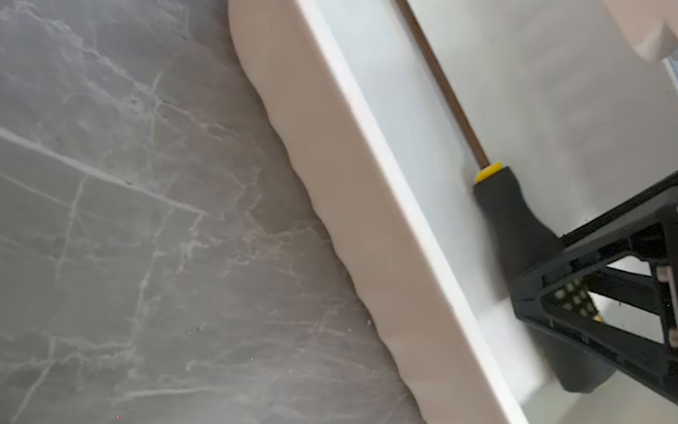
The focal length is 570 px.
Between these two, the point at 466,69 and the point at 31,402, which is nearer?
the point at 31,402

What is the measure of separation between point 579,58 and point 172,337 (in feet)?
0.696

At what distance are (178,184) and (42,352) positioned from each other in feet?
0.179

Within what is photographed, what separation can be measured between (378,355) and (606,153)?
157mm

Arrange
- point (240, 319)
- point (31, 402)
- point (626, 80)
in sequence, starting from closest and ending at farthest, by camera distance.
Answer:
1. point (31, 402)
2. point (240, 319)
3. point (626, 80)

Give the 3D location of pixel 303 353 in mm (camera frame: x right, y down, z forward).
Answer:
(-9, 43, 193)

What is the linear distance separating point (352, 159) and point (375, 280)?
0.040 m

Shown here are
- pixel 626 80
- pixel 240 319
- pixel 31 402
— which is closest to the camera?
pixel 31 402

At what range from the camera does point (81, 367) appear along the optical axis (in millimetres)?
169

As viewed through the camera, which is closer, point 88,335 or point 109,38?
point 88,335

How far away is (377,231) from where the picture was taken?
170 millimetres

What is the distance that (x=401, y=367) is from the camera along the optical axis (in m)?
0.196

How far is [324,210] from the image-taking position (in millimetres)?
195

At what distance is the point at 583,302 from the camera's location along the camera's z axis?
0.696 feet

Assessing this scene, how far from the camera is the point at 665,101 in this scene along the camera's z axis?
23.9 cm

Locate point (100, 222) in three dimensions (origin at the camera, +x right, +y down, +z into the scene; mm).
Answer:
(-63, 3, 180)

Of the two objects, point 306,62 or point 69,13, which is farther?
point 69,13

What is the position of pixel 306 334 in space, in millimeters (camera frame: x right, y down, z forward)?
(-9, 38, 195)

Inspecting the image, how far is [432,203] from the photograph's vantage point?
232mm

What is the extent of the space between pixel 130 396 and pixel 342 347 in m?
0.063

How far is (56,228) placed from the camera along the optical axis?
175mm

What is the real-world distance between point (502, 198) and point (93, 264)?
145 mm

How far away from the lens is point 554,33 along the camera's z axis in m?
0.268
